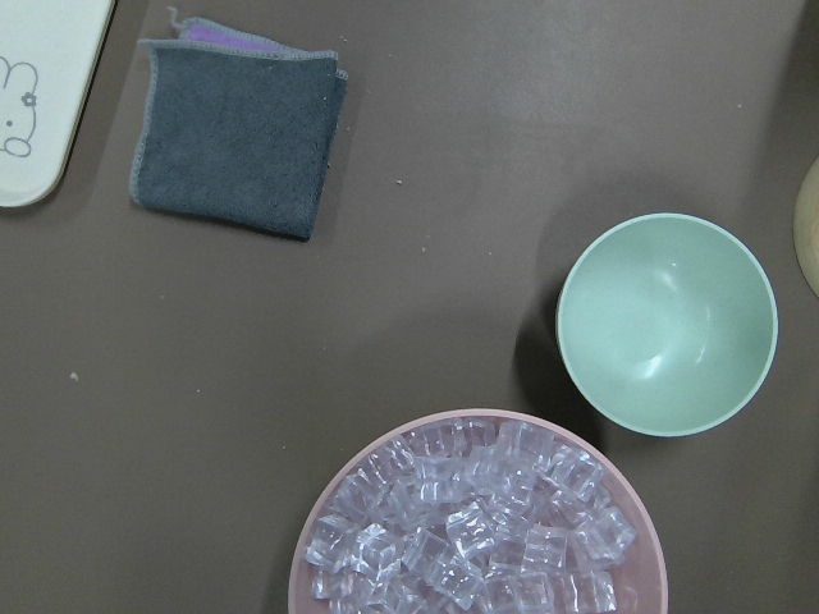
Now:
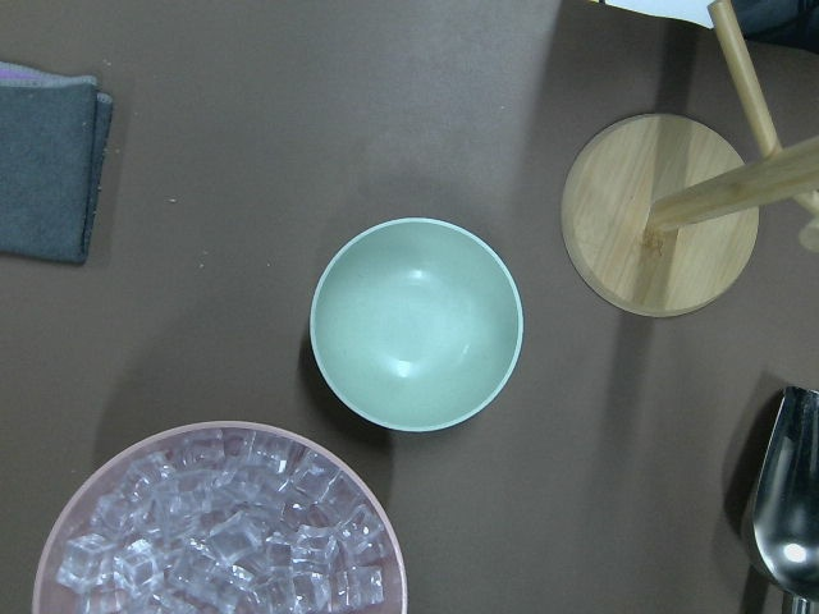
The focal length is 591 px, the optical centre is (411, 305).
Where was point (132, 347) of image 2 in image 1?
[350, 327]
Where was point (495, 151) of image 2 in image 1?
[730, 150]
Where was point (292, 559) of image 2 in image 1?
[526, 558]
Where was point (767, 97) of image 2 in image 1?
out of view
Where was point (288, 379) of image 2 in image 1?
[502, 371]
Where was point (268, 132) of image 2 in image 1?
[497, 118]
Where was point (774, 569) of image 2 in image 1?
out of view
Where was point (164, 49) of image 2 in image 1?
[399, 28]
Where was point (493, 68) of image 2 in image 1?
[732, 64]
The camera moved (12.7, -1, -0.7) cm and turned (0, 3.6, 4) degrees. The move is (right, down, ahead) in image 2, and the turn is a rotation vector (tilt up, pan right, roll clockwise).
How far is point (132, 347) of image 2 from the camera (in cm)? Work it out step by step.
Same point in image 1: (350, 327)
Lens distortion: small
With the camera's turn undone = (350, 327) rotated by (0, -3.6, -4) degrees = (314, 333)
Shift in x = 314 − 132 = 182 px
Pixels from centre = 314 − 411 = -97 px
Depth = (focal length × move right − pixels from centre × move ahead) / shift = (591 × 12.7 − (-97) × (-0.7)) / 182 = (7505.7 − 67.9) / 182 = 7437.8 / 182 = 40.9 cm
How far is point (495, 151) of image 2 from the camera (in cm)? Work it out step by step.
Same point in image 1: (730, 150)
Lens distortion: small
With the camera's turn undone = (730, 150) rotated by (0, -3.6, -4) degrees = (673, 135)
Shift in x = 673 − 495 = 178 px
Pixels from centre = 673 − 411 = 262 px
Depth = (focal length × move right − pixels from centre × move ahead) / shift = (591 × 12.7 − 262 × (-0.7)) / 178 = (7505.7 − (-183.4)) / 178 = 7689.1 / 178 = 43.2 cm
